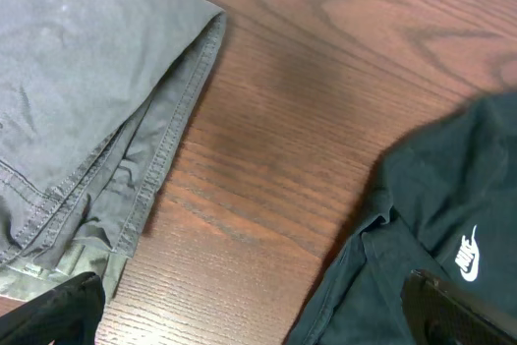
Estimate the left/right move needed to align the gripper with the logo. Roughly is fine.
Right 19 cm

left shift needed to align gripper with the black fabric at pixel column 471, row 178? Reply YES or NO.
NO

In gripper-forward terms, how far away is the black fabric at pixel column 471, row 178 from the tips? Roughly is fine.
~19 cm

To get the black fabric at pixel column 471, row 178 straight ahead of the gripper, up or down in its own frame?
Down

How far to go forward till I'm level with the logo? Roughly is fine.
~15 cm

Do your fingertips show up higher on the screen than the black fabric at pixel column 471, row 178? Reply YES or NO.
NO

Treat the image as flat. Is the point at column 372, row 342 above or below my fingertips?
Below

